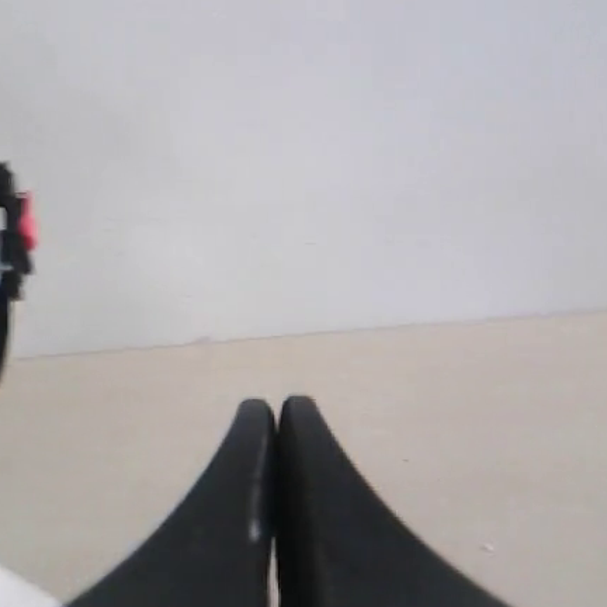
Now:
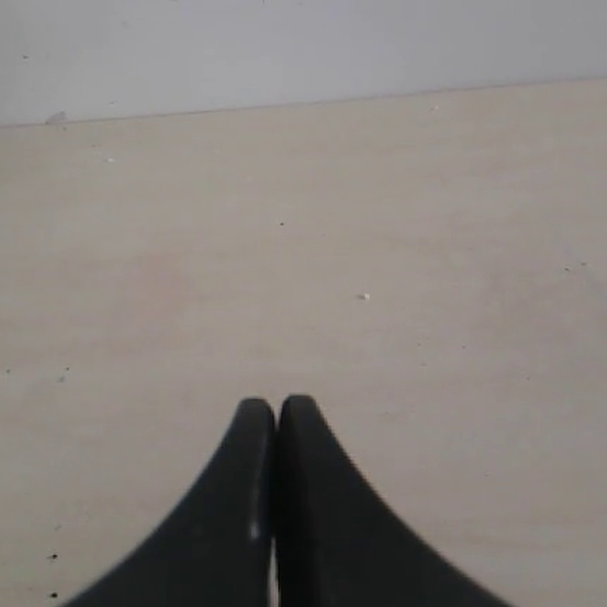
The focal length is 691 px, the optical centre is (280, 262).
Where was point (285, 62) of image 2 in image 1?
[394, 294]
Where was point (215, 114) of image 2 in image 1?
[331, 339]
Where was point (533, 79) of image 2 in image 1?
out of view
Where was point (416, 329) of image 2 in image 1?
[533, 594]
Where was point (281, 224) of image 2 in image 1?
[397, 464]
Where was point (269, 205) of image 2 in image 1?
[384, 443]
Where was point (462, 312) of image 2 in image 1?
[578, 576]
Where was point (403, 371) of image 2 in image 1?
out of view
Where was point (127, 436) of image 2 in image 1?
out of view
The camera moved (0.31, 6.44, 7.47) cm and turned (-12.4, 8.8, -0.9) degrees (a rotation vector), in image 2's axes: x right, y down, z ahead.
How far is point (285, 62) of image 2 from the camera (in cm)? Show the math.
Same point in image 1: (394, 294)
Lens distortion: small
Corrected for the turn = (394, 294) rotated by (12.4, -8.8, 0.9) degrees = (288, 145)
Parallax in y = 145 - 62 = 83 px
Pixels from centre = 145 - 262 = -117 px
Depth = (focal length · move down - pixels from centre · move ahead) / parallax = (691 · 6.44 - (-117) · 7.47) / 83 = (4450.04 - (-873.99)) / 83 = 5324.03 / 83 = 64.1 cm
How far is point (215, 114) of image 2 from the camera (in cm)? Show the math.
Same point in image 1: (331, 339)
Lens distortion: small
Corrected for the turn = (331, 339) rotated by (12.4, -8.8, 0.9) degrees = (224, 189)
Parallax in y = 189 - 114 = 75 px
Pixels from centre = 189 - 262 = -73 px
Depth = (focal length · move down - pixels from centre · move ahead) / parallax = (691 · 6.44 - (-73) · 7.47) / 75 = (4450.04 - (-545.31)) / 75 = 4995.35 / 75 = 66.6 cm
